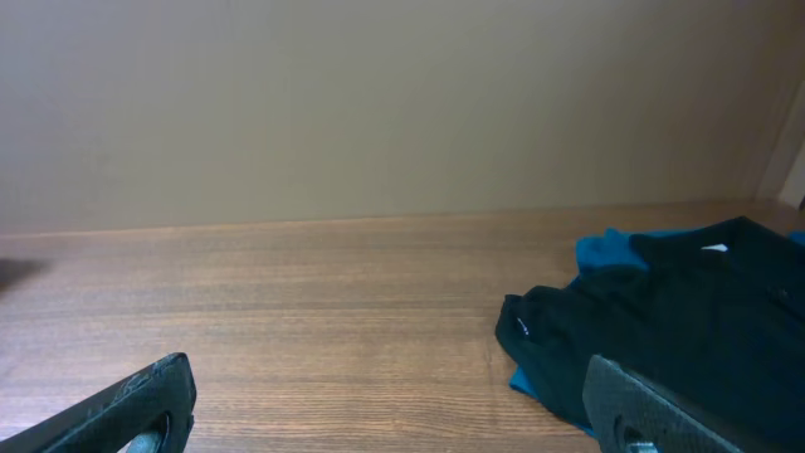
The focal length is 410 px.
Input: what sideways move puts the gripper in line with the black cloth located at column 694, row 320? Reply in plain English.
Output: Just about 24.5 centimetres right.
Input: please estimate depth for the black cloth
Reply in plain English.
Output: Around 33.7 centimetres.
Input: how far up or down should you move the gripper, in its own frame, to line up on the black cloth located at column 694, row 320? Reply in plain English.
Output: It's 14.1 centimetres down.
